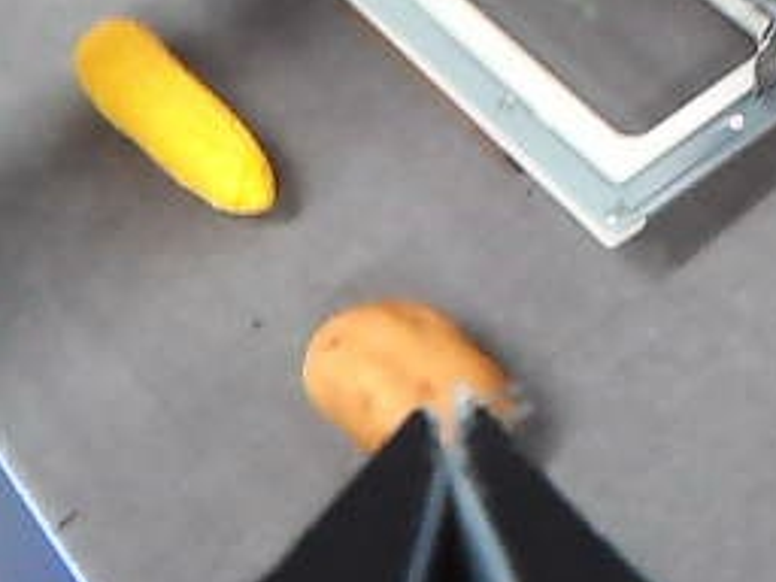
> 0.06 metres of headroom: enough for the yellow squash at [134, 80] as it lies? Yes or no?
yes
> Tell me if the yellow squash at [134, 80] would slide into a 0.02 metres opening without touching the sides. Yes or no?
no
